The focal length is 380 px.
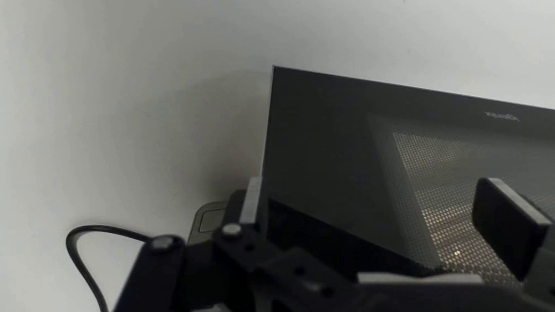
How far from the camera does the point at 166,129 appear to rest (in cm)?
34.7

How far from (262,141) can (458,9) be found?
0.19 m

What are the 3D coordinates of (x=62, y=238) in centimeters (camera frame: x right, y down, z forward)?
(-24.0, 9.2, 44.0)

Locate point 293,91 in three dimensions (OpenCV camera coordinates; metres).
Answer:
(0.013, -0.049, 0.289)

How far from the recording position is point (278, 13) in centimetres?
28.1

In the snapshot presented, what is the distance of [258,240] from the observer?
0.360 ft

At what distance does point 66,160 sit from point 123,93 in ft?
0.33

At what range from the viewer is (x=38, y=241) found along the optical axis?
1.456ft

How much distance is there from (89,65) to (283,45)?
0.16 metres

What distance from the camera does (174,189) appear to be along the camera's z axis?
390mm

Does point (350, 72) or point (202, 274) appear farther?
point (350, 72)

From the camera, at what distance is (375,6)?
27.6 cm

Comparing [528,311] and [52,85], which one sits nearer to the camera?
[528,311]

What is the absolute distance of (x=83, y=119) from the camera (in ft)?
1.13

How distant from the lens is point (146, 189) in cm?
39.1

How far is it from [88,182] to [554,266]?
0.39 m

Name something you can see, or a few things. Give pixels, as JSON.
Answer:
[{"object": "dark door", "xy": [322, 139]}]

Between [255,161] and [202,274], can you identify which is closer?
[202,274]
